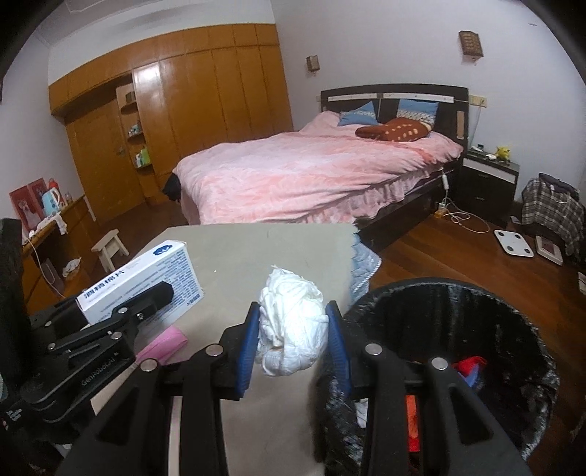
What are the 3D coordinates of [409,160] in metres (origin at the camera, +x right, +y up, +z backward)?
(0.639, 0.491, -1.053)

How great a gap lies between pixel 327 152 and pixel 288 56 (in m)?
2.993

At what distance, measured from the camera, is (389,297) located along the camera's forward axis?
0.990ft

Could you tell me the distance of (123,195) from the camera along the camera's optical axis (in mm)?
2815

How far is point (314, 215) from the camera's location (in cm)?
83.8

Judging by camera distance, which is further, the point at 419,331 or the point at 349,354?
the point at 419,331

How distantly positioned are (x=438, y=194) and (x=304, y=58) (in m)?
2.809

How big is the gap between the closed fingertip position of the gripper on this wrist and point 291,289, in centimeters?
1.8

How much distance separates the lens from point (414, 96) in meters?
1.536

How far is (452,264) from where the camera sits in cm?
100.7

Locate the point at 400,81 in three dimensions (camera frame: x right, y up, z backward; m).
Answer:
(1.092, 1.720, -1.613)

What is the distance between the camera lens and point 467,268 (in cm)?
95.6

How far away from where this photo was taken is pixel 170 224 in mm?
2130

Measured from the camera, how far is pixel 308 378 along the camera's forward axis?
23.1cm

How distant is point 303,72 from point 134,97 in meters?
2.492

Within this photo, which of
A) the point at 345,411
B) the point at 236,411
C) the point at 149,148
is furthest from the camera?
the point at 149,148

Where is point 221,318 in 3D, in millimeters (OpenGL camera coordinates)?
(-113, -107, -331)

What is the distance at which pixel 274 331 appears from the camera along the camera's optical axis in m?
0.110

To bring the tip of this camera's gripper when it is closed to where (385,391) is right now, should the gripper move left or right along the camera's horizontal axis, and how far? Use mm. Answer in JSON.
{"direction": "right", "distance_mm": 27}

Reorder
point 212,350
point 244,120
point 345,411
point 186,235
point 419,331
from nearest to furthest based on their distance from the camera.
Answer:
point 212,350, point 345,411, point 419,331, point 186,235, point 244,120

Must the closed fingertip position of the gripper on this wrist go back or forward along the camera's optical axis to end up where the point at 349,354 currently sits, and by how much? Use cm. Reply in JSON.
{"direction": "back", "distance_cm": 5.1}

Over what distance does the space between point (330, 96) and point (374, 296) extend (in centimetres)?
301.7

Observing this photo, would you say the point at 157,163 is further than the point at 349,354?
Yes

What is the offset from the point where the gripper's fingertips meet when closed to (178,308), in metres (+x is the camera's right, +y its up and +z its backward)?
(-0.095, -0.011, -0.035)

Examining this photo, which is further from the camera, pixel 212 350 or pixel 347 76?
pixel 347 76

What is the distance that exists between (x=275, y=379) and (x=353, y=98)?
111.65 inches

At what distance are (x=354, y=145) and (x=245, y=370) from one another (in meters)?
1.422
